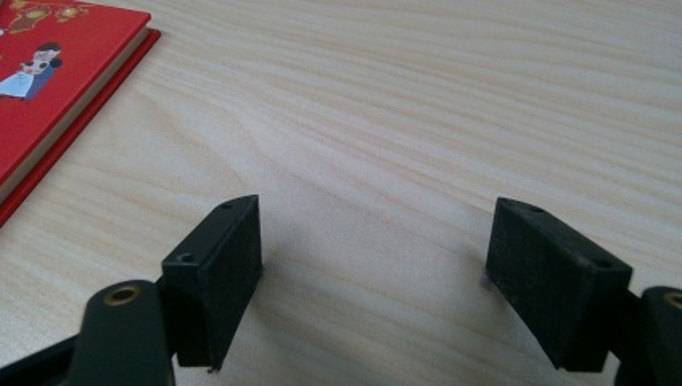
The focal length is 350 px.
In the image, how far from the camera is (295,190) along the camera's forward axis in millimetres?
118

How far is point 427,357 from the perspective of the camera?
0.092 metres

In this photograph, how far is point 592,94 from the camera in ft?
0.466

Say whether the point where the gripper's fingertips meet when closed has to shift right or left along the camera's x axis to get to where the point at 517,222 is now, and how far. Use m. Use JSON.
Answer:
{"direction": "right", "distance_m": 0.031}

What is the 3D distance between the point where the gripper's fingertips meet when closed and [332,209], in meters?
0.012

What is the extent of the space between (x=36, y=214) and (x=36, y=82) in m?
0.052

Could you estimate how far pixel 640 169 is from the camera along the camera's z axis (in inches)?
4.85

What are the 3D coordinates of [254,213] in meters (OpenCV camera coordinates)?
(-0.021, 0.005, 0.084)

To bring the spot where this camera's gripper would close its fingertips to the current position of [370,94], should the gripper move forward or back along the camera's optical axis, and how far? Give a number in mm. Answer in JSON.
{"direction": "forward", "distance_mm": 29}

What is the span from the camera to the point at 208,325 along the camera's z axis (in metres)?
0.061

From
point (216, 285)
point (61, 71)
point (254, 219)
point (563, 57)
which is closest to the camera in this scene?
point (216, 285)

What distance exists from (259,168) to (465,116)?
81 millimetres

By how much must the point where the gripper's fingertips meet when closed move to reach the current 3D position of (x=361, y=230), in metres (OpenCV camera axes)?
(-0.002, 0.005, -0.001)

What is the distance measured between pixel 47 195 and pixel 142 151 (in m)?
0.033

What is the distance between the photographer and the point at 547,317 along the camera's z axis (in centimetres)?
6.9

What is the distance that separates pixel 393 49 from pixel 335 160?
0.215ft

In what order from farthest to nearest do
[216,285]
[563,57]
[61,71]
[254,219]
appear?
[563,57], [61,71], [254,219], [216,285]

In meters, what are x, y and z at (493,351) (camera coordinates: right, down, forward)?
(0.041, 0.043, 0.093)

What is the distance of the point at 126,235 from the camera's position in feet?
0.360

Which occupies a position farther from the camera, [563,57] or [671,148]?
[563,57]

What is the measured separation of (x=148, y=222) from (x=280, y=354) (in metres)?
0.060

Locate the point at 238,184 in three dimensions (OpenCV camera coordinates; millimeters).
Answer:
(-35, -3, 120)

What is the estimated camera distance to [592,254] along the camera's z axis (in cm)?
6.2

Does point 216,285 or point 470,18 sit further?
point 470,18

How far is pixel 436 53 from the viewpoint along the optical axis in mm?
154

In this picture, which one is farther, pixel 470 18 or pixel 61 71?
pixel 470 18

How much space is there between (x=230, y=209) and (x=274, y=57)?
97 mm
